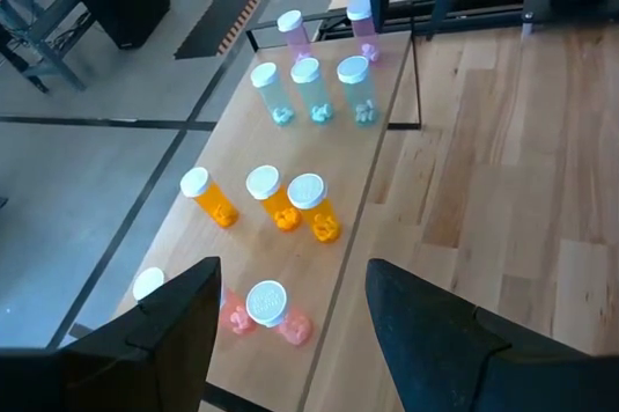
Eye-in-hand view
the pink bottle @ x=290, y=27 distance to camera: 0.397 meters
the white cap @ x=267, y=295 grip opening: 0.027 meters
camera-to-white cap @ x=267, y=295 distance: 0.230 meters
depth at the orange medicine bottle @ x=200, y=189: 0.312 meters
